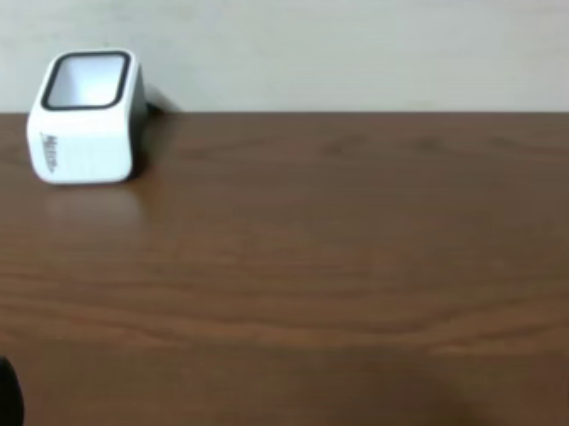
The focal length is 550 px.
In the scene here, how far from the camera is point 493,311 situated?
1.132 feet

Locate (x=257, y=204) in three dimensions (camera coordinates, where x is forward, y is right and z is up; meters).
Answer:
(0.456, -0.022, 0.007)

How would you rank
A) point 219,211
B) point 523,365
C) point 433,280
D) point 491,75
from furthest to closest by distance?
point 491,75, point 219,211, point 433,280, point 523,365

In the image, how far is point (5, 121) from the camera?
612 mm

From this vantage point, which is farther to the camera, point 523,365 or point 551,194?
point 551,194

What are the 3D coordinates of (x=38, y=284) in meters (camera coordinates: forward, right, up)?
(0.379, -0.170, -0.049)

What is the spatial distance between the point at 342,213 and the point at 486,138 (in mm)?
203

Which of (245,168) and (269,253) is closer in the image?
(269,253)

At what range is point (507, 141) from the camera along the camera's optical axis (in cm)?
54.1

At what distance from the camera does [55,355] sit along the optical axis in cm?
32.3

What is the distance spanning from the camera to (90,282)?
14.94 inches

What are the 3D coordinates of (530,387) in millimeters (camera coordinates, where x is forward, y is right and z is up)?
(296, 132, -93)

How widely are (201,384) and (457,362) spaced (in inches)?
5.65

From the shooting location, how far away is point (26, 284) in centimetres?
37.9

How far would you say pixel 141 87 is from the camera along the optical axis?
1.717 ft

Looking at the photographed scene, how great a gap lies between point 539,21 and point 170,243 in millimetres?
427

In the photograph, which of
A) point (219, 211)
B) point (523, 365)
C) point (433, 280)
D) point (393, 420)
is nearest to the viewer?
point (393, 420)

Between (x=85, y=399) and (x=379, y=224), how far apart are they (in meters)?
0.240

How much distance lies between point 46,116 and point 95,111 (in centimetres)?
4.2

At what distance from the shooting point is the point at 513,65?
1.886 ft

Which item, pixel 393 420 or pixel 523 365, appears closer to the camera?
pixel 393 420

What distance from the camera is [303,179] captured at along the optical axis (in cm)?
48.9

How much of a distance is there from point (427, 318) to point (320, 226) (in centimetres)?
11.8
